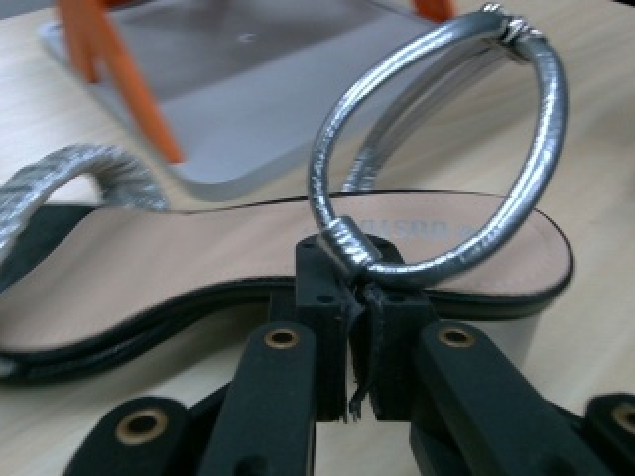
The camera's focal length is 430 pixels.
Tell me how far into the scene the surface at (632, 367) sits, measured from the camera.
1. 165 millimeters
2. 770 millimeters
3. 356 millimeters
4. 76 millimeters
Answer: 1. 165 millimeters
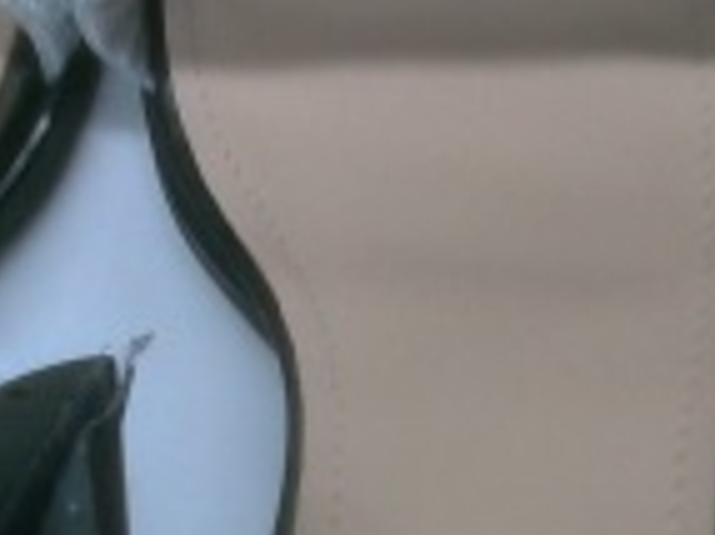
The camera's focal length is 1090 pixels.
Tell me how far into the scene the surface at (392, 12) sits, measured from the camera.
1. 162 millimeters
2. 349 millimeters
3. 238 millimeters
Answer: 1. 162 millimeters
